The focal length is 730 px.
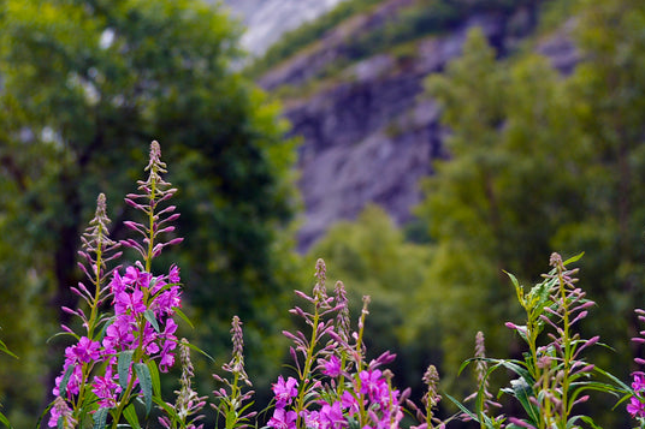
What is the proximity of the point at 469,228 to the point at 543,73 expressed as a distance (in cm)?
715

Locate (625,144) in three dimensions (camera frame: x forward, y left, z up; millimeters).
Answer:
(23382, -9466, 2223)

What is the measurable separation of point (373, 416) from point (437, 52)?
78013 millimetres

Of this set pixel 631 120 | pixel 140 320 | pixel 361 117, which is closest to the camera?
pixel 140 320

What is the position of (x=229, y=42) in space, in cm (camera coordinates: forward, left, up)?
(1890, 247, 453)

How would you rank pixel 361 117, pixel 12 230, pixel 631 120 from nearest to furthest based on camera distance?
pixel 12 230, pixel 631 120, pixel 361 117

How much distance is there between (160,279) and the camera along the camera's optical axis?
216 centimetres

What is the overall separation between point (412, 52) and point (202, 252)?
65.4 m

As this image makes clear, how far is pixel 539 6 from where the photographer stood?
76960 mm

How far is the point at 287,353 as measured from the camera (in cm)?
2889

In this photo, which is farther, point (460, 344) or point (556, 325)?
point (460, 344)

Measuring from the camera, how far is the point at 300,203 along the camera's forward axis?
18.7 meters

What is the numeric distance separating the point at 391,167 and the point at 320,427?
71609mm

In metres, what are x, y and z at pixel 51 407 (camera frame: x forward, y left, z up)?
(2.06, 0.77, -0.54)

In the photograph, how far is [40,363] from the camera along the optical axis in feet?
74.4

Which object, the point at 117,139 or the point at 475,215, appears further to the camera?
the point at 475,215

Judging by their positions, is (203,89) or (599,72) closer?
(203,89)

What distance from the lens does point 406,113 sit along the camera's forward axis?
245ft

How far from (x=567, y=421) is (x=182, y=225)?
14.9 m

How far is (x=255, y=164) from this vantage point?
17.5m

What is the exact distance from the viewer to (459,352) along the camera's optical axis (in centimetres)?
2532

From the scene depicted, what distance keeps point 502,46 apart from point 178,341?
78713 mm

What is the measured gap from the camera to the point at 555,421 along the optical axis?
210 centimetres
